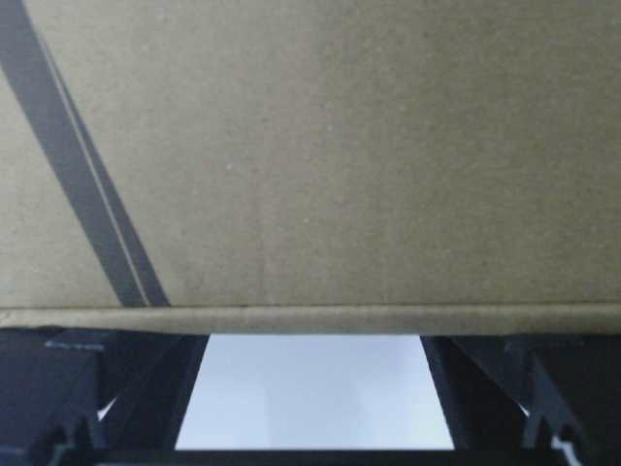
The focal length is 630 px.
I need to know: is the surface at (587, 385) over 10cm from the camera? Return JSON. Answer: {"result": false}
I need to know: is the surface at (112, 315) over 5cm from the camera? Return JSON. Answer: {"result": true}
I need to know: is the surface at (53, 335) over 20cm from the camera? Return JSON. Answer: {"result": false}
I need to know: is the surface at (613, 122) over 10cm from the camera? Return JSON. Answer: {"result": false}
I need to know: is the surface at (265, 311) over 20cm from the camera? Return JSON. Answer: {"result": false}
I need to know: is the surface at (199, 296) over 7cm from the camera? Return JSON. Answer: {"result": true}
